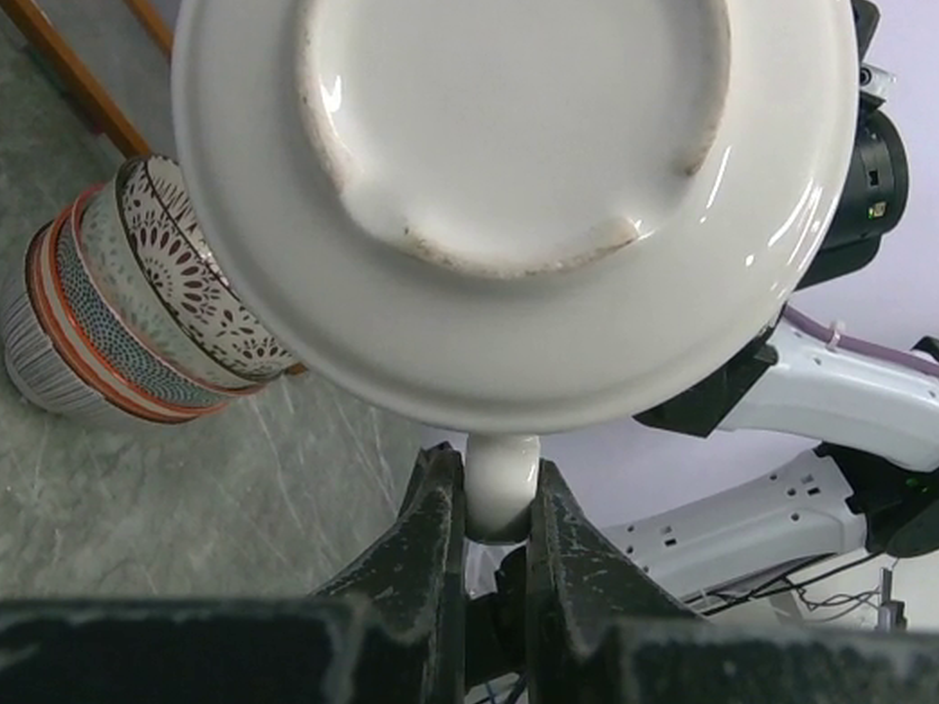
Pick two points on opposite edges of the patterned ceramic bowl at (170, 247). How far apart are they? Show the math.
Physical size ≈ 10.0 cm
Opposite edges: (130, 169), (256, 377)
Size in the image = √((256 − 130)² + (377 − 169)²) = 243 px
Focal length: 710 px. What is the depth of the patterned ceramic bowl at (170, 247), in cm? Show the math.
Depth = focal length × physical size ÷ size in the image = 710 × 10.0 ÷ 243 = 29.2 cm
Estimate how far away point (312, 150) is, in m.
0.101
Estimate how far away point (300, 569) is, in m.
0.467
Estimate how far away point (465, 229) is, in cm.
10.0
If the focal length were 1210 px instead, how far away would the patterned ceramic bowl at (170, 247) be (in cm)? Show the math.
Depth = focal length × physical size ÷ size in the image = 1210 × 10.0 ÷ 243 = 49.8 cm
